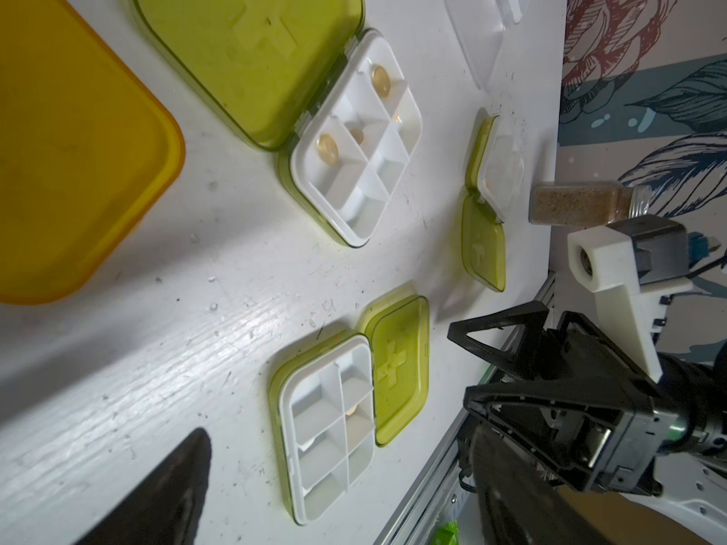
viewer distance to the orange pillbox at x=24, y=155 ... 8 cm
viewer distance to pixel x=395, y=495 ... 28 cm
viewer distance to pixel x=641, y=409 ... 17 cm
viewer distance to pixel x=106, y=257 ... 10 cm
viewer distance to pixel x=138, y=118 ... 10 cm
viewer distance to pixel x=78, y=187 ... 9 cm
